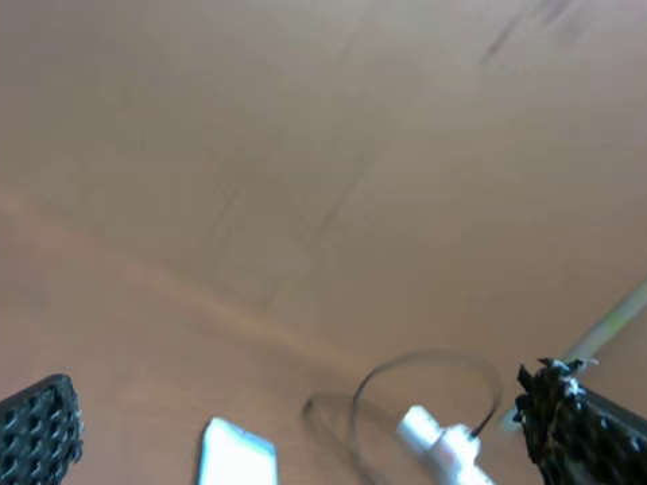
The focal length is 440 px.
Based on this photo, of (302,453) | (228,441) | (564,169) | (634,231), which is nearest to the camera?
(228,441)

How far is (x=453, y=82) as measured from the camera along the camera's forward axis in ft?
2.15

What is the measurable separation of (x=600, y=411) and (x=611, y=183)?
2.994ft

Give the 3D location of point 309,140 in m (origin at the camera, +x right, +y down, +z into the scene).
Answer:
(-0.021, -0.143, 0.619)

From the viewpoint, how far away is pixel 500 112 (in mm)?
701

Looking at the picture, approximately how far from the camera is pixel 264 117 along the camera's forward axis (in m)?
0.58

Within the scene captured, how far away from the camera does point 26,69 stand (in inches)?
18.53

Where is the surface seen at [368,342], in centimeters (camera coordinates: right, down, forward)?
(8.1, 18.4, 81.3)

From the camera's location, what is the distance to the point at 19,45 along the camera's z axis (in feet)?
1.51

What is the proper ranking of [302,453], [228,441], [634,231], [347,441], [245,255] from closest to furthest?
[228,441] < [302,453] < [347,441] < [245,255] < [634,231]

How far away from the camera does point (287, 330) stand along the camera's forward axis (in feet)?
2.37

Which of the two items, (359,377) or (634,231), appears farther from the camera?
(634,231)

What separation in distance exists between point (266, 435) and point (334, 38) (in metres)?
0.49

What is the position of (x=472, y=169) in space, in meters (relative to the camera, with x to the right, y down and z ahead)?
(0.239, -0.119, 0.730)

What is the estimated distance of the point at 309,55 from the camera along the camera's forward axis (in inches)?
22.50

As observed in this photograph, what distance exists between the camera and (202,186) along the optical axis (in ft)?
1.95

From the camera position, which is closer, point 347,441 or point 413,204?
point 347,441

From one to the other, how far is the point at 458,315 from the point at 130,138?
2.157 feet

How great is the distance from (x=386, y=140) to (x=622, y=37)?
16.26 inches

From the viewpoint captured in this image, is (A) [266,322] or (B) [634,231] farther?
(B) [634,231]

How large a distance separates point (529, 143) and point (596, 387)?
607 millimetres

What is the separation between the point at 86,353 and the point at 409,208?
51.2 centimetres

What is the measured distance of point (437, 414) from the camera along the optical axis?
84.1cm
